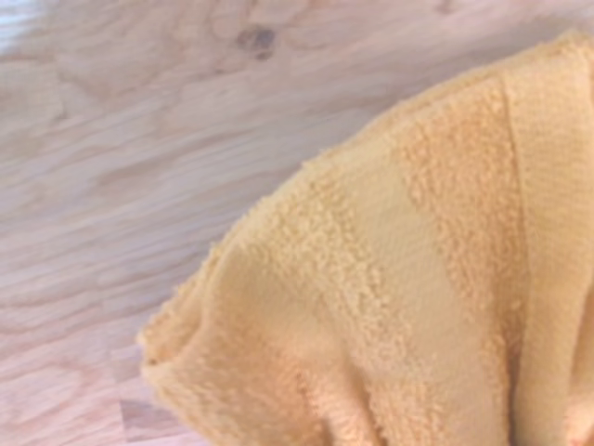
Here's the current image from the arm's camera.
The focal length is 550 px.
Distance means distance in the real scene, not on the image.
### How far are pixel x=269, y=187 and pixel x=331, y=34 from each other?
about 49 millimetres

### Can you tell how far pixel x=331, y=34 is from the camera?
about 167 millimetres

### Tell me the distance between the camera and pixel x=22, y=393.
about 177 millimetres

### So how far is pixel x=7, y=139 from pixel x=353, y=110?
about 110 millimetres

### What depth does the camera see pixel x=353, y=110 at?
about 166 millimetres

